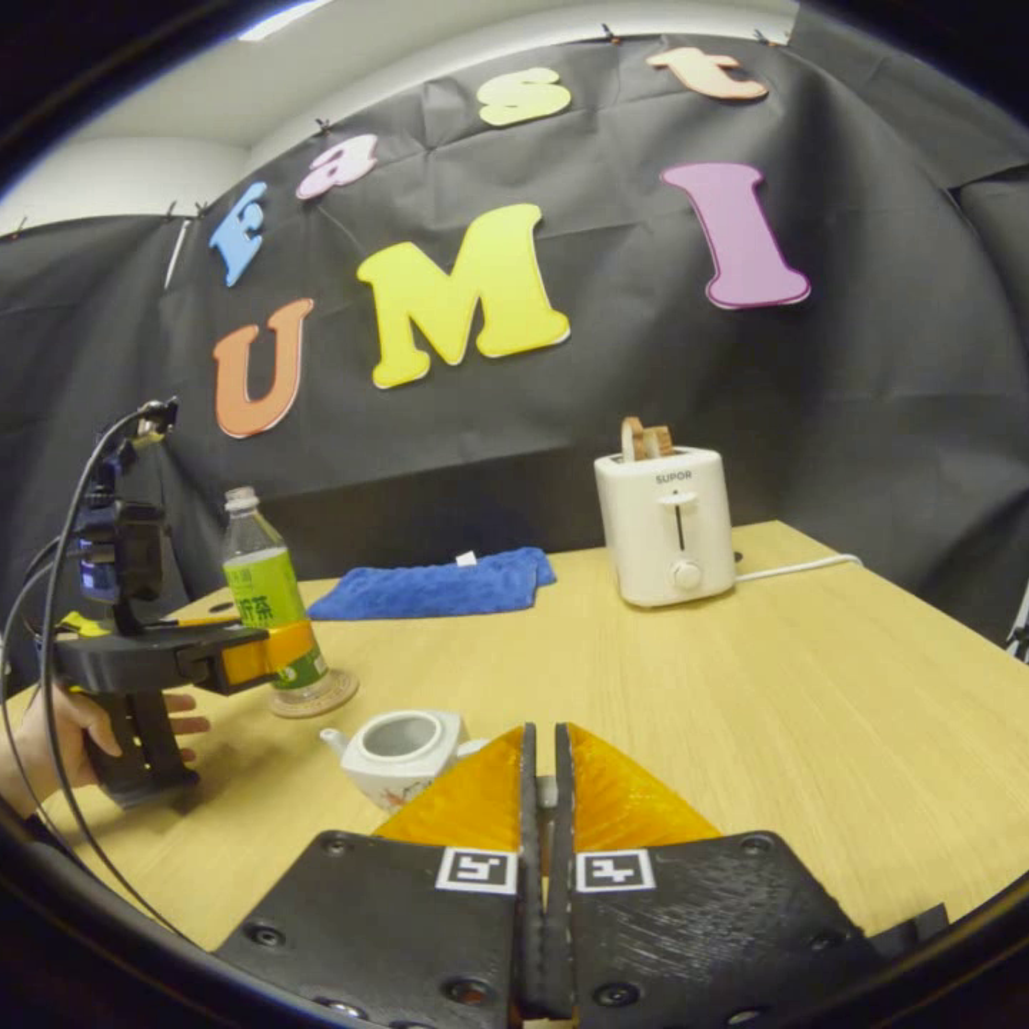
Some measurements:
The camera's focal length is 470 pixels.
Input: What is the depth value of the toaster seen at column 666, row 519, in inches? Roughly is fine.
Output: ~18 in
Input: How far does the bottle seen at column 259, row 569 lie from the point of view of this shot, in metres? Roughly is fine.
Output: ~0.32 m
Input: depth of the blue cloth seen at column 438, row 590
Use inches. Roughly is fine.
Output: ~25 in
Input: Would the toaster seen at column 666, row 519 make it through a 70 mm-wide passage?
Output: no
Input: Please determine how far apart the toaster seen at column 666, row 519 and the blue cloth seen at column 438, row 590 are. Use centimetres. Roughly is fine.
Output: ~33 cm
